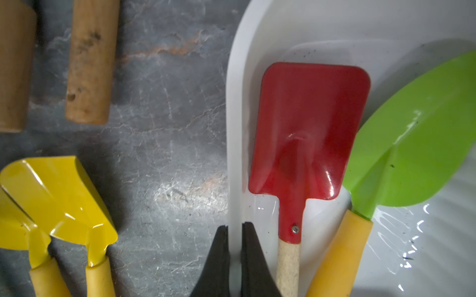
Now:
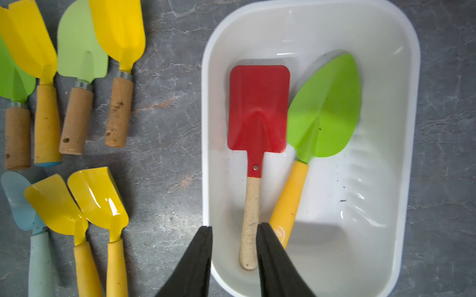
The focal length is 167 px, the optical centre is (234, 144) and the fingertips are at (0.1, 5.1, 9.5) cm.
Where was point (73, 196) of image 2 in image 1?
[15, 201]
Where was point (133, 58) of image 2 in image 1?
out of view
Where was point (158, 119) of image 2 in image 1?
[168, 76]
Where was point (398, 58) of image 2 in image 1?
out of view
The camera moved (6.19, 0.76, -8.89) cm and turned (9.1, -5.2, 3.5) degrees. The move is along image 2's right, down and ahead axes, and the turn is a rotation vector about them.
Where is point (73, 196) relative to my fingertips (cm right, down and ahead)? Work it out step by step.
Same point in image 1: (15, 201)
Lens distortion: small
Without the rotation = (15, 201) rotated by (-9.1, 5.2, -3.5) degrees = (43, 237)
Disparity in y = 237 - 196 = 41 px
Pixels from centre = 237 - 144 = 93 px
Depth = (focal length × move down - pixels from centre × move ahead) / disparity = (167 × 0.76 - 93 × (-8.89)) / 41 = (126.92 - (-826.77)) / 41 = 953.69 / 41 = 23.3 cm
Right of the camera ≈ -22.5 cm
Down from the camera ≈ 6.9 cm
Offset = (right, down, depth) - fingertips = (-22.5, 6.9, 23.3) - (0.1, 5.1, 9.5) = (-22.6, 1.8, 13.8) cm
Would the fingertips close on that exact spot? no
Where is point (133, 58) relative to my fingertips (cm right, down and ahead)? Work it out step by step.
Same point in image 1: out of view, so can't triangulate
Depth ≈ 21.4 cm
Right of the camera ≈ -12.9 cm
Down from the camera ≈ -10.3 cm
Offset = (right, down, depth) - fingertips = (-12.9, -10.3, 21.4) - (0.1, 5.1, 9.5) = (-13.0, -15.4, 11.9) cm
Would the fingertips close on that exact spot? no
